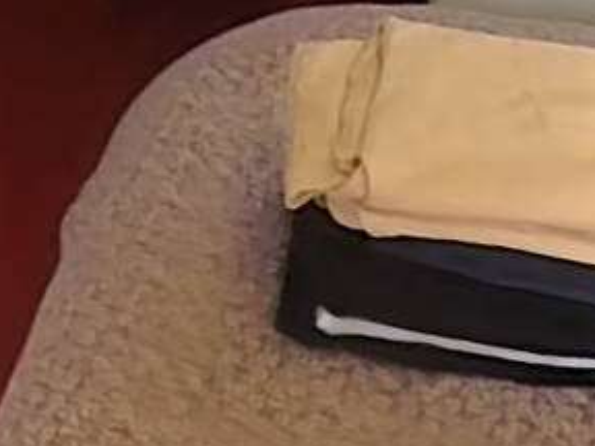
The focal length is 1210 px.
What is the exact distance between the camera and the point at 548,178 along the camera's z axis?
0.635 metres

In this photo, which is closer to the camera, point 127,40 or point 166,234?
point 166,234

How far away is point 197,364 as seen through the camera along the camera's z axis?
705 mm

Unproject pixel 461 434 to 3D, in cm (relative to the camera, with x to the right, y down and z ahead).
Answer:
(9.3, 12.0, 68.5)

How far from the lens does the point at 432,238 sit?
2.132 feet

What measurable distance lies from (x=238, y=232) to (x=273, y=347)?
0.317 feet

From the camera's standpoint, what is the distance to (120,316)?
0.733m

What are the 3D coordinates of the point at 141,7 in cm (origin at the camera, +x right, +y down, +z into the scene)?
(-22.3, -31.1, 176.2)

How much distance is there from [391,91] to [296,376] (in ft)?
0.568

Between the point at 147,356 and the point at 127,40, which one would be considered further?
the point at 127,40

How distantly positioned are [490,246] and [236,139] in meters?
0.251

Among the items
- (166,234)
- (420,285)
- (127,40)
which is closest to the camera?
(420,285)

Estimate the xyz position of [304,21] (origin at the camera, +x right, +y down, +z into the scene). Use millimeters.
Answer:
(6, -161, 972)

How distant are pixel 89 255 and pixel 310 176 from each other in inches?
7.86

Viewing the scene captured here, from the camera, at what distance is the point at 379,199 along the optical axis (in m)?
0.639

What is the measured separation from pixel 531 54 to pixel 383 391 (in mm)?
223

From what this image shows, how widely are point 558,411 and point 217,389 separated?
0.652ft

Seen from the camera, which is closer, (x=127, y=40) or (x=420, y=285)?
(x=420, y=285)

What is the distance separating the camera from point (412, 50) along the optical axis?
720 mm

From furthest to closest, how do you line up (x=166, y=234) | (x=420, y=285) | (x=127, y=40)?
(x=127, y=40) → (x=166, y=234) → (x=420, y=285)

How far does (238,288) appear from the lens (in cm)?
75.0

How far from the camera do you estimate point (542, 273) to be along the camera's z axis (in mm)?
661

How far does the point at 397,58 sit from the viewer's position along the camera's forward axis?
2.341 feet
